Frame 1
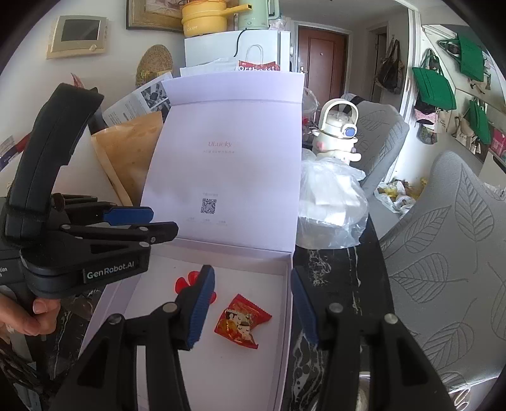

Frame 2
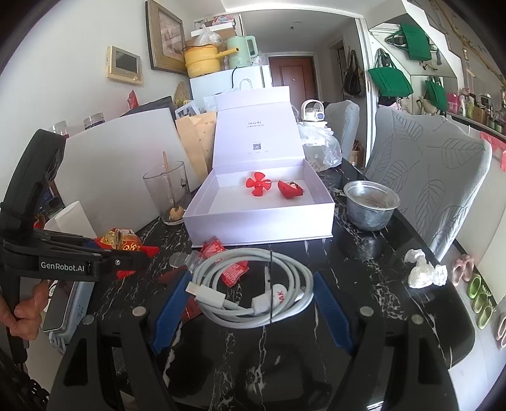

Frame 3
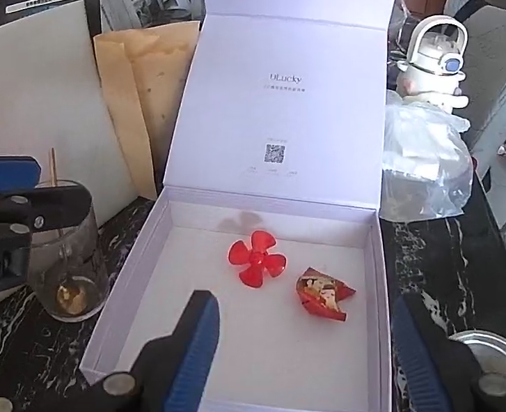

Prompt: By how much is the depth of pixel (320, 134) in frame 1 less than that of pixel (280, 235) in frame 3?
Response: 7.8 cm

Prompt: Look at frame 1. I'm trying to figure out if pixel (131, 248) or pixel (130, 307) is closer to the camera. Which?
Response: pixel (131, 248)

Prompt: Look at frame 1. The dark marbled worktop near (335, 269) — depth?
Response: 27.4 cm

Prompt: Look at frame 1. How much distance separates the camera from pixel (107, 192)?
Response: 26.5 cm

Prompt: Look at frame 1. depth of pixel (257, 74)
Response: 22.2 cm

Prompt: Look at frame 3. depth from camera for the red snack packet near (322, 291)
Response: 37.1 cm

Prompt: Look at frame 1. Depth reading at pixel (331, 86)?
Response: 288.7 cm

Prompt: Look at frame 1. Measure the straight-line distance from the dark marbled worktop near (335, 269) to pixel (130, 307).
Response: 31.4 cm

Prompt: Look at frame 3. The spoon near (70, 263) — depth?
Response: 32.5 cm

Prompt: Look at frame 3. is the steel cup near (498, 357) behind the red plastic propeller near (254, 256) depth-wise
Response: no

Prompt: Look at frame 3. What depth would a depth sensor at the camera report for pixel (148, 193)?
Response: 50.6 cm

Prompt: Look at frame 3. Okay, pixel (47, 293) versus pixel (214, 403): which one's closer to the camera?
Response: pixel (214, 403)

